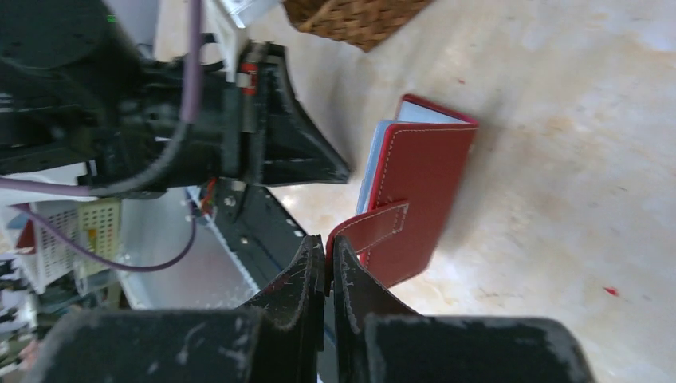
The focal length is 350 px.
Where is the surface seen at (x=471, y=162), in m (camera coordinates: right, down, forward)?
(0.093, -0.022, 0.240)

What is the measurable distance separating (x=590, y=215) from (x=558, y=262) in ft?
0.112

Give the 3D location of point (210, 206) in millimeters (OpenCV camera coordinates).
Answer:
(-182, 18, 492)

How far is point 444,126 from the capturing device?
0.193m

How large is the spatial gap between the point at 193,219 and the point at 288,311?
50.9cm

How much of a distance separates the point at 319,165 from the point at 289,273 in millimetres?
196

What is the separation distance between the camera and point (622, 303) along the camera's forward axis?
7.54 inches

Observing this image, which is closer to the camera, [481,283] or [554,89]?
[554,89]

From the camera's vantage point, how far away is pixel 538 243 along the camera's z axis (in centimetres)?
21.7

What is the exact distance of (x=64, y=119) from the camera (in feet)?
0.743

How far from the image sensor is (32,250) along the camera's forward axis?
0.712 meters

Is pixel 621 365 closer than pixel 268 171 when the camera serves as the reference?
Yes

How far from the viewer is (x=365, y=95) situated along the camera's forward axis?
294mm

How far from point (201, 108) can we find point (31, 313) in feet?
9.377

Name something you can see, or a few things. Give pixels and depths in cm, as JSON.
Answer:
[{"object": "dark red card holder", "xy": [422, 192], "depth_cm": 20.4}]

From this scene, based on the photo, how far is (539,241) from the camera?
217 millimetres

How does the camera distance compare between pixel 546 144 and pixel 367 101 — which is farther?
pixel 367 101

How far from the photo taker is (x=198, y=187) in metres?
0.521
